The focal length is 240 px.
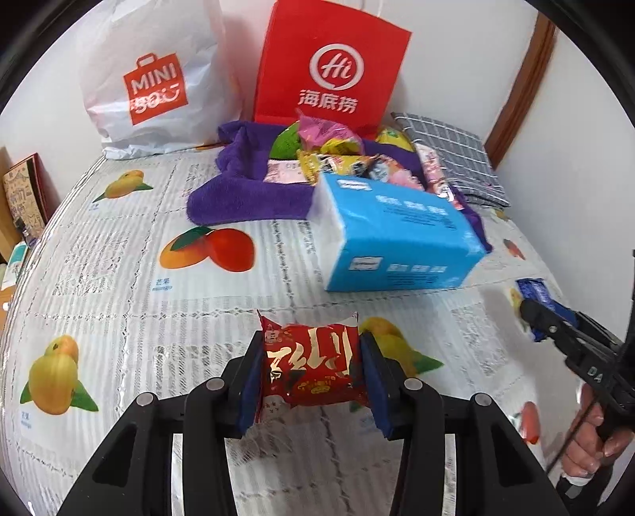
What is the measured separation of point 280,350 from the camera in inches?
4.08

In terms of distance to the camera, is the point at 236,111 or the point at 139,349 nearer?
the point at 139,349

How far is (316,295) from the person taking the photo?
0.19 meters

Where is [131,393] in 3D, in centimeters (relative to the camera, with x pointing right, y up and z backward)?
(-11.1, -7.2, -10.5)

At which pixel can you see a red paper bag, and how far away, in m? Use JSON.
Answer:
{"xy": [330, 72], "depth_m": 0.279}

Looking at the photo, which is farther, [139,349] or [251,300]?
[251,300]

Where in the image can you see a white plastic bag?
[155, 79]

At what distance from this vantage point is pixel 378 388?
0.261 ft

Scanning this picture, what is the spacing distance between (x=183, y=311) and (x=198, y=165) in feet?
0.72

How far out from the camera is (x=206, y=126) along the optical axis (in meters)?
0.29

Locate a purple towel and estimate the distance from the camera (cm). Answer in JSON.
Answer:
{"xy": [246, 195], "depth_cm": 20.4}

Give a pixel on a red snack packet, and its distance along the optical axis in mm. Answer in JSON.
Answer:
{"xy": [312, 367], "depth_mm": 100}

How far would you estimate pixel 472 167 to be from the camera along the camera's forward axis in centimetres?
47.8

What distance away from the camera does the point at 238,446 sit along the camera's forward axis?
0.10 metres

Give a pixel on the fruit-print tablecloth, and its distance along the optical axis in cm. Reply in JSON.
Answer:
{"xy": [119, 254], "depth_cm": 16.4}

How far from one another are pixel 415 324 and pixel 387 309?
2.8 centimetres

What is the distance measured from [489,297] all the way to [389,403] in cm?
25.0

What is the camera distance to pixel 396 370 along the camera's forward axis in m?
0.09

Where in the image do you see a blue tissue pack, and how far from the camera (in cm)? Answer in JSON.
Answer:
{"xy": [397, 234], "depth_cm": 16.4}

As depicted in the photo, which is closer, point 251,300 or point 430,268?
point 251,300

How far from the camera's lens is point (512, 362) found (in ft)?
0.58

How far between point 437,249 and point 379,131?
35.5 centimetres

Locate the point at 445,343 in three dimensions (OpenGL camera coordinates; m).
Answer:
(0.112, -0.058, -0.181)
